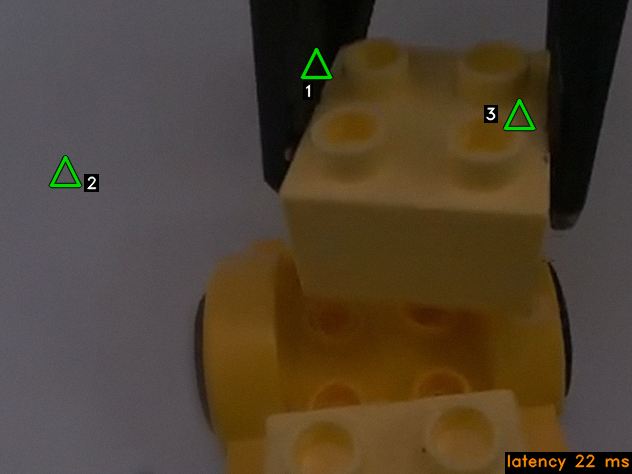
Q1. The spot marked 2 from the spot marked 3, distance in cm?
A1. 13.4

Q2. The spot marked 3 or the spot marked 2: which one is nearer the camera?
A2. spot marked 3

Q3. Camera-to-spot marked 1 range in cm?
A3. 9.5

